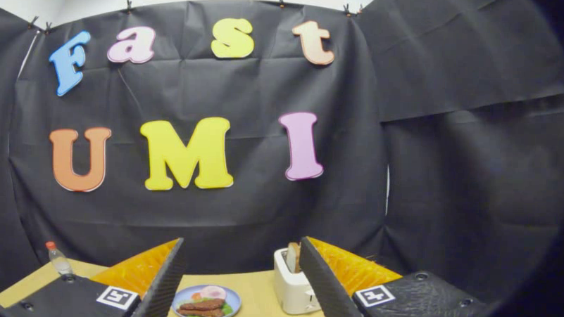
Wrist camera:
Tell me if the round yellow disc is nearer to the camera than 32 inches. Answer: round yellow disc not found
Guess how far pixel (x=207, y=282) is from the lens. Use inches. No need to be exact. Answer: 25 inches
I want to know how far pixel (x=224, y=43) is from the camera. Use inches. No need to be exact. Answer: 33 inches
